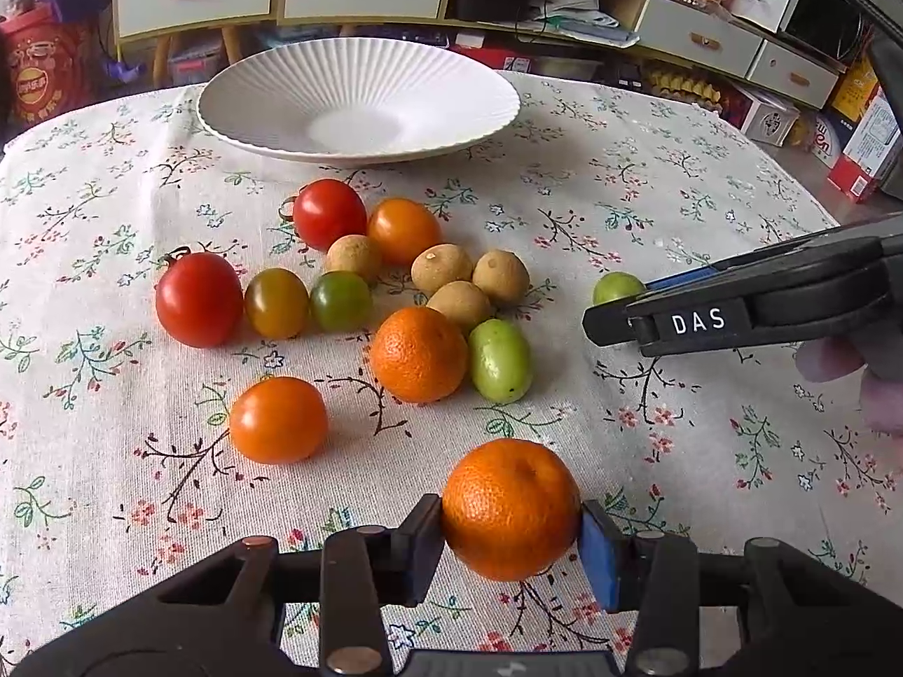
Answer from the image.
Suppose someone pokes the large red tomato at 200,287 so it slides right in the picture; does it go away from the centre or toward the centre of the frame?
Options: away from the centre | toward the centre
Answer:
toward the centre
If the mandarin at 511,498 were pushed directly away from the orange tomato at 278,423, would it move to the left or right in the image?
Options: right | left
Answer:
right
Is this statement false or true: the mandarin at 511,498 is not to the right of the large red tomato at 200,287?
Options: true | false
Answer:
false
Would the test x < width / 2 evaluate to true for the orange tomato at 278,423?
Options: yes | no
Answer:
yes
